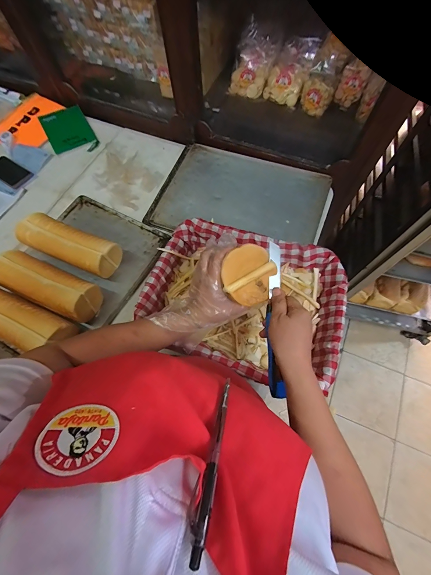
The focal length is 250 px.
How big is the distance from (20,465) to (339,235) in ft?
4.29

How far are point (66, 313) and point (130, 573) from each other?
49.8 centimetres

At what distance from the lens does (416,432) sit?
3.751 feet

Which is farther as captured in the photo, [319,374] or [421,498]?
[421,498]

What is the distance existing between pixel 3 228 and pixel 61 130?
0.41m

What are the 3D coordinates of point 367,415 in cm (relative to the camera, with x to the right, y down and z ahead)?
(69.7, 58.5, 114.4)

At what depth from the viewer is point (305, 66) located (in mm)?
696

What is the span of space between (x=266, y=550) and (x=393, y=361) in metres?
1.37

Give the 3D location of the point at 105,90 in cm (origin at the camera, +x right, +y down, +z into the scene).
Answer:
(-40.5, -72.8, 91.9)

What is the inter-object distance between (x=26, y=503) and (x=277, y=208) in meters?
0.71

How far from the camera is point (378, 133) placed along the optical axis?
0.57m

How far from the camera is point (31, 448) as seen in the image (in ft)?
0.52

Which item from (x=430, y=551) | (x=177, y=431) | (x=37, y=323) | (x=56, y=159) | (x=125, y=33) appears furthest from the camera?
(x=430, y=551)

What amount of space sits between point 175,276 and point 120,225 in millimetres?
258

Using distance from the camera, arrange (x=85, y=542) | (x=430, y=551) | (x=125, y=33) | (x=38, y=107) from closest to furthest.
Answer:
(x=85, y=542)
(x=125, y=33)
(x=38, y=107)
(x=430, y=551)

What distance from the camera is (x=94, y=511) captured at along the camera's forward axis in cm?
14.9

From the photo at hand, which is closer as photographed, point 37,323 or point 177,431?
point 177,431

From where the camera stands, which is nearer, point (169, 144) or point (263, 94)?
point (263, 94)

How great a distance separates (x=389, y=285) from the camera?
1041mm

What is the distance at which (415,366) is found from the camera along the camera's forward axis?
4.007ft

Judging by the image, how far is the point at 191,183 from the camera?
0.77 metres

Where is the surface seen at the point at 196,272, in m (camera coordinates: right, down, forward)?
(-0.031, -0.025, 0.411)

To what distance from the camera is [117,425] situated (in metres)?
0.18
